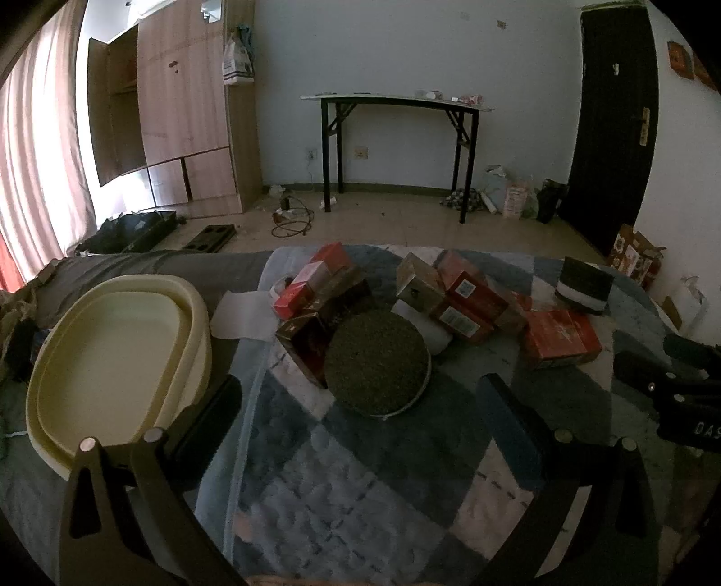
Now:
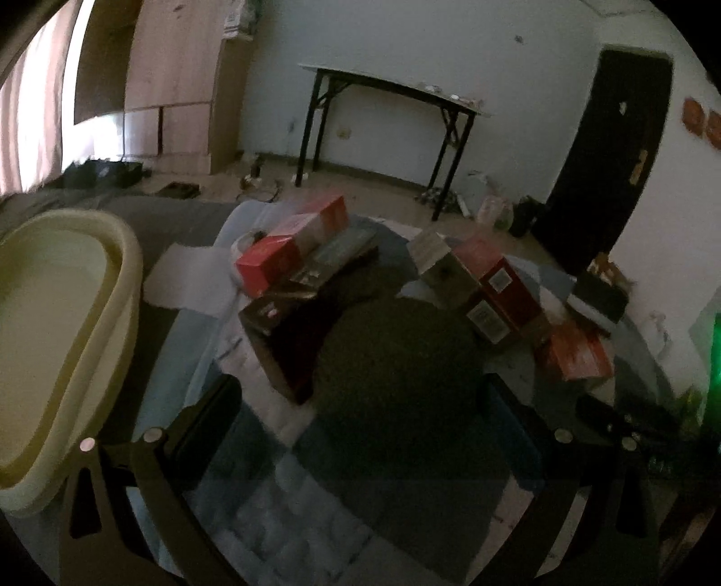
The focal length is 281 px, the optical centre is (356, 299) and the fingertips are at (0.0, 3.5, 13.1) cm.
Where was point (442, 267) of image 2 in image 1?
[411, 289]
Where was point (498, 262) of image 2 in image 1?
[460, 275]
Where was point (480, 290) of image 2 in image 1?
[445, 300]
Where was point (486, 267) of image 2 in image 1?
[451, 280]
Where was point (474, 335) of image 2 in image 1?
[449, 333]
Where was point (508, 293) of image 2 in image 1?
[475, 296]
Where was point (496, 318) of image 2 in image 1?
[464, 318]
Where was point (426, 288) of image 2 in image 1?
[405, 304]
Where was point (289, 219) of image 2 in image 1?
[304, 268]
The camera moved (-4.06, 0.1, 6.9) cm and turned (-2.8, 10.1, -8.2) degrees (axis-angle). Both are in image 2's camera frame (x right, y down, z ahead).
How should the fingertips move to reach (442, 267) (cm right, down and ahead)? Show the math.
Same point in image 1: (411, 289)
Lens distortion: small
Corrected for the turn = (411, 289) rotated by (2.8, -10.1, 8.2) degrees = (363, 280)
Parallax in x = 363 − 442 = -79 px
Pixels from centre = 363 − 356 = 7 px
Depth = (focal length × move right − pixels from centre × move ahead) / parallax = (281 × (-4.06) − 7 × 6.9) / (-79) = (-1140.86 − 48.3) / (-79) = -1189.16 / (-79) = 15.1 cm
Right of the camera ≈ 4.8 cm
Down from the camera ≈ -1.7 cm
From the fingertips = (right, down, depth) − fingertips = (4.8, -1.7, 15.1) − (0.0, 3.5, 13.1) = (4.8, -5.2, 2.0) cm
Between the fingers? no
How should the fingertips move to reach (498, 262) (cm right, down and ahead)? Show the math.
Same point in image 1: (460, 275)
Lens distortion: too large to triangulate
Depth ≈ 15.7 cm
Right of the camera ≈ 8.8 cm
Down from the camera ≈ -2.3 cm
From the fingertips = (right, down, depth) − fingertips = (8.8, -2.3, 15.7) − (0.0, 3.5, 13.1) = (8.8, -5.8, 2.6) cm
Between the fingers? no
